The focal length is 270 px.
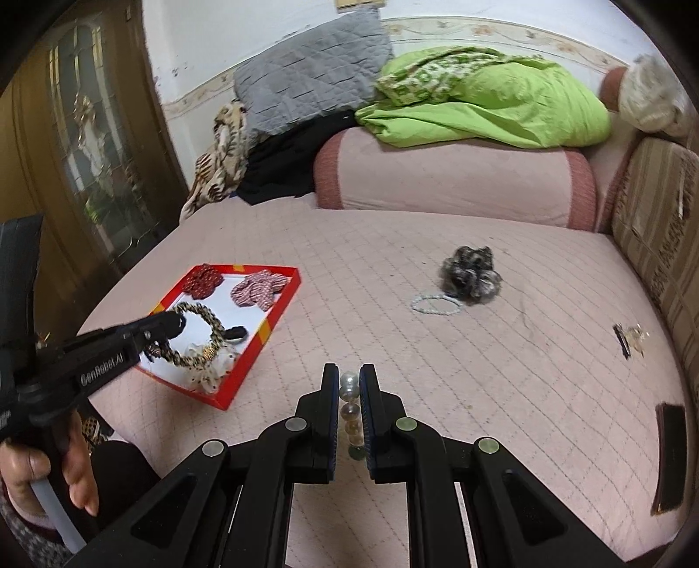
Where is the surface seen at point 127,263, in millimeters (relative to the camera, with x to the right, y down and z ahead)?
(-1005, -177, 934)

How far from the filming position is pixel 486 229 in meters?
0.514

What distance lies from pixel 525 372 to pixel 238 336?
385mm

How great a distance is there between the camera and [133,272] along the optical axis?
67.3 cm

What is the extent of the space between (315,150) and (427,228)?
42.3cm

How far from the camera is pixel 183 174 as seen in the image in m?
1.092

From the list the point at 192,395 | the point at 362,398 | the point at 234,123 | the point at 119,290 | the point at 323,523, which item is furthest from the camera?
the point at 234,123

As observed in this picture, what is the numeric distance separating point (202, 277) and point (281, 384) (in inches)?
11.73

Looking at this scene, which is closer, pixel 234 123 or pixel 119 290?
pixel 119 290

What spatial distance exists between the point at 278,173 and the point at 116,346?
797 millimetres

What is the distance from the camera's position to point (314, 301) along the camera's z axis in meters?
0.425

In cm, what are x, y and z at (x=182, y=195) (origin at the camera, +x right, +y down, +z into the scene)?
(-84.8, -55.4, 114.0)

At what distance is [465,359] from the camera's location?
301 millimetres

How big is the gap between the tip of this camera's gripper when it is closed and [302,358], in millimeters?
224

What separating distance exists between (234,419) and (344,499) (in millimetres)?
159

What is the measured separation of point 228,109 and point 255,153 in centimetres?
25.6

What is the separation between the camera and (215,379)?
29.1cm

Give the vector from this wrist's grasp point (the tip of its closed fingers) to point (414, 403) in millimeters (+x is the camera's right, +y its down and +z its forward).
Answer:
(75, 74, 143)

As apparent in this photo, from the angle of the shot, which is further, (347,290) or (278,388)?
(347,290)

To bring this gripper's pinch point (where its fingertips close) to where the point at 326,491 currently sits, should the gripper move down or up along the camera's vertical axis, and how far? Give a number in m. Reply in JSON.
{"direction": "down", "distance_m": 0.145}

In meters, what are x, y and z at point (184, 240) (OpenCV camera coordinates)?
(-0.511, -0.196, 0.730)

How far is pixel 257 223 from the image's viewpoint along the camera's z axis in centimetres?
68.6

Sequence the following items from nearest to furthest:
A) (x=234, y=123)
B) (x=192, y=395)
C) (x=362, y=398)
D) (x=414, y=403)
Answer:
(x=362, y=398), (x=414, y=403), (x=192, y=395), (x=234, y=123)

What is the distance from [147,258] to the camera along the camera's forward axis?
2.382 feet

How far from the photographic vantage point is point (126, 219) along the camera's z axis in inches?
34.60

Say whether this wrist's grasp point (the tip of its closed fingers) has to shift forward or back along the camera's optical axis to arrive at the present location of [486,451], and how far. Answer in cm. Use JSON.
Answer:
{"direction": "back", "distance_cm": 6.8}

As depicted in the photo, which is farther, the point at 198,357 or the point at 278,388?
the point at 278,388
